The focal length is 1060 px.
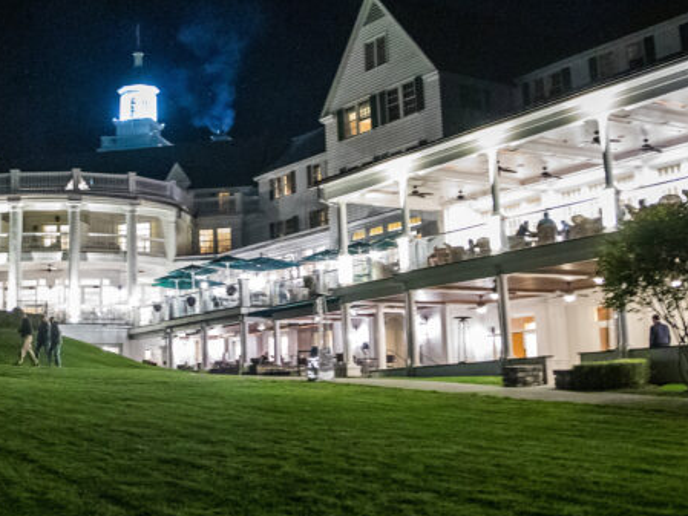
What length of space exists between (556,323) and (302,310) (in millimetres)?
8891

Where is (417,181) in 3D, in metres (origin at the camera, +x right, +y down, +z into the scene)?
(2.45, -2.62, 36.30)

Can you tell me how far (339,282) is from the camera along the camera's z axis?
35.6m

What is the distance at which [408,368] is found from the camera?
103ft

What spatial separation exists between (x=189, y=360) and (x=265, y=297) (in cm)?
1422

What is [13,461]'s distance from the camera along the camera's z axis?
10.3m

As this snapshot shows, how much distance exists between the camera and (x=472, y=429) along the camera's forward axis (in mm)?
13292

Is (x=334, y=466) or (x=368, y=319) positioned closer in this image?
(x=334, y=466)

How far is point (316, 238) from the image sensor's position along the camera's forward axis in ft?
159

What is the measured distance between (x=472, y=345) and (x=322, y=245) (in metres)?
11.0

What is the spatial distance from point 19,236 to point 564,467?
50.8 m

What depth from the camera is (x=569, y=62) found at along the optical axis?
37055mm

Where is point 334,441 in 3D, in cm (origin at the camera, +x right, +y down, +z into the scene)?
(-12, 201, 1186)

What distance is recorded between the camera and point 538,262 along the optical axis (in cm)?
2841

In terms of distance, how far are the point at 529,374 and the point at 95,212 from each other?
4066 cm

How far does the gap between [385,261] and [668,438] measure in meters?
21.0

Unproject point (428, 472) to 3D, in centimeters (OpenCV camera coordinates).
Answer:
(75, 196, 1007)

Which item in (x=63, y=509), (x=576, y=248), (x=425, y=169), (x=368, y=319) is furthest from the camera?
(x=368, y=319)

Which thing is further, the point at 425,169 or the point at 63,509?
the point at 425,169

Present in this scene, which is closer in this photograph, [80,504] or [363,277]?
[80,504]

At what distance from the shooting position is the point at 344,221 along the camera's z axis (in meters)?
37.1

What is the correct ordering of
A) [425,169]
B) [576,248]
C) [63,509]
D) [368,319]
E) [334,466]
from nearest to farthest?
[63,509] → [334,466] → [576,248] → [425,169] → [368,319]

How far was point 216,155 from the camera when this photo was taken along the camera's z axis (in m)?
65.2
